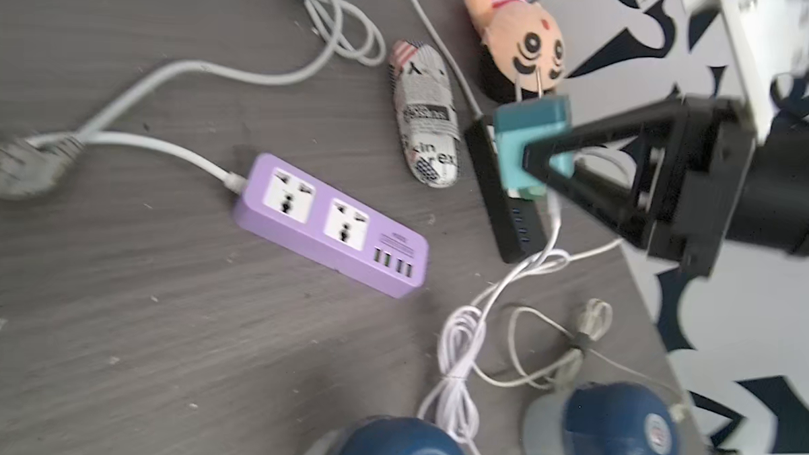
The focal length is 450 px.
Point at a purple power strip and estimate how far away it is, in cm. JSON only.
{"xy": [289, 208], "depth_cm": 34.1}
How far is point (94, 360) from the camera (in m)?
0.273
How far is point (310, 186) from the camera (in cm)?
35.7
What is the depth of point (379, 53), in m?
0.498
